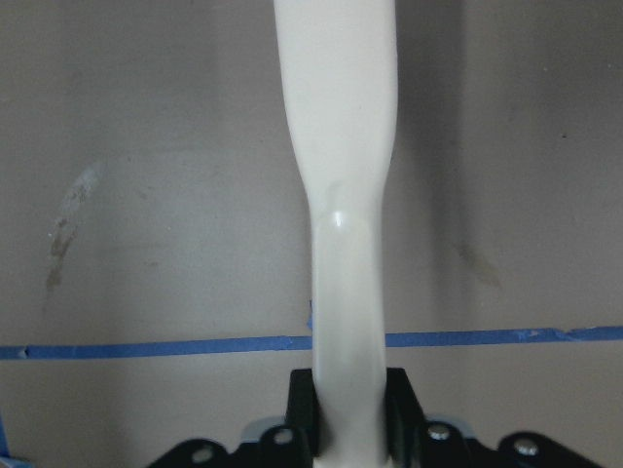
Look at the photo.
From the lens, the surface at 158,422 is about 0.325m away.
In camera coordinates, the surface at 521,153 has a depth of 0.280m.
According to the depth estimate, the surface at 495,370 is 0.309m from the camera.
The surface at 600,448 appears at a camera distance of 0.318m.
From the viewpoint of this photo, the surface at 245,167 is 0.287m away.
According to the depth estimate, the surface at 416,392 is 0.314m from the camera.
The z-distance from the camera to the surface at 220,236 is 0.296m.
